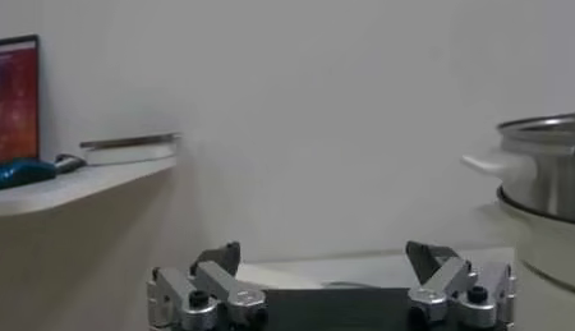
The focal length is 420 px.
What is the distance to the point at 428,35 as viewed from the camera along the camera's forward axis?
2.183 ft

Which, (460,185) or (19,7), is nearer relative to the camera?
(460,185)

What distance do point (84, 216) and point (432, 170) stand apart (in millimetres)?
626

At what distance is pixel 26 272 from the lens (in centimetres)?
81.6

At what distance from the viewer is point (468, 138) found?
26.81 inches

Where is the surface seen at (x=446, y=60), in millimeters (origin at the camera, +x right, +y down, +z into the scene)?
(260, -171, 668)

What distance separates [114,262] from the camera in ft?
2.60

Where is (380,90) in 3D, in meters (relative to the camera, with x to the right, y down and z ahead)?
(0.154, -0.125, 0.688)

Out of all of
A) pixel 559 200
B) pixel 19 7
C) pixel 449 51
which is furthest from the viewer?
pixel 19 7

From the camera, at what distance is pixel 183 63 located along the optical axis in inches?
28.38

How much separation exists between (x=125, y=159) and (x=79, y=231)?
0.22 m

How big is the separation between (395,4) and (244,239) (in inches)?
18.68

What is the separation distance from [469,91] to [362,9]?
22.0 cm

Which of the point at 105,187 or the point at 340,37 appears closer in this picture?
the point at 105,187

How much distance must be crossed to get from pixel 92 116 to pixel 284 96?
344 millimetres

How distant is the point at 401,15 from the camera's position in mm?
666

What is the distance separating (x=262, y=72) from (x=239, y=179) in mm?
189

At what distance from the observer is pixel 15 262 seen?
815 millimetres

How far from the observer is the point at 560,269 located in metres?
0.33

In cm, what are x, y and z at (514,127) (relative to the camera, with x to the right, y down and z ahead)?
(25.7, -4.3, 46.2)

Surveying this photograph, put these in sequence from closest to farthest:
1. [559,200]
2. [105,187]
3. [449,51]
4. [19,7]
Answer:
[559,200] < [105,187] < [449,51] < [19,7]

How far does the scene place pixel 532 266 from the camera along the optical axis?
37.0cm

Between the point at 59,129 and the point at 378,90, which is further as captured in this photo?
the point at 59,129
